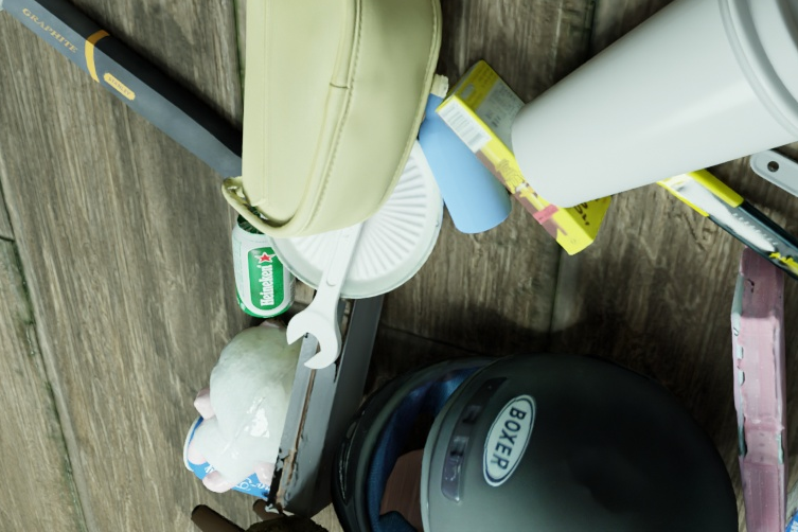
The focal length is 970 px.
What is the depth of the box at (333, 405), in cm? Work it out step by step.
Edge pixels: (350, 300), (302, 516)
Real size ≈ 19.0 cm
Apparent size = √((350 - 302)² + (516 - 300)²) = 221 px
Distance from the camera = focal length × real size / apparent size = 970 × 19.0 / 221 = 83.4 cm
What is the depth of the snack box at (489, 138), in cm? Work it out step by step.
Edge pixels: (457, 82), (596, 235)
Real size ≈ 15.3 cm
Apparent size = √((596 - 457)² + (235 - 82)²) = 207 px
Distance from the camera = focal length × real size / apparent size = 970 × 15.3 / 207 = 71.7 cm
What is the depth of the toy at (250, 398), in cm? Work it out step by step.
Edge pixels: (264, 322), (221, 492)
Real size ≈ 16.7 cm
Apparent size = √((264 - 221)² + (492 - 322)²) = 175 px
Distance from the camera = focal length × real size / apparent size = 970 × 16.7 / 175 = 92.6 cm
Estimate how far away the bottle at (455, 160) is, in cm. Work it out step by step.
Edge pixels: (433, 78), (507, 217)
Real size ≈ 12.0 cm
Apparent size = √((507 - 433)² + (217 - 78)²) = 157 px
Distance from the camera = focal length × real size / apparent size = 970 × 12.0 / 157 = 74.1 cm
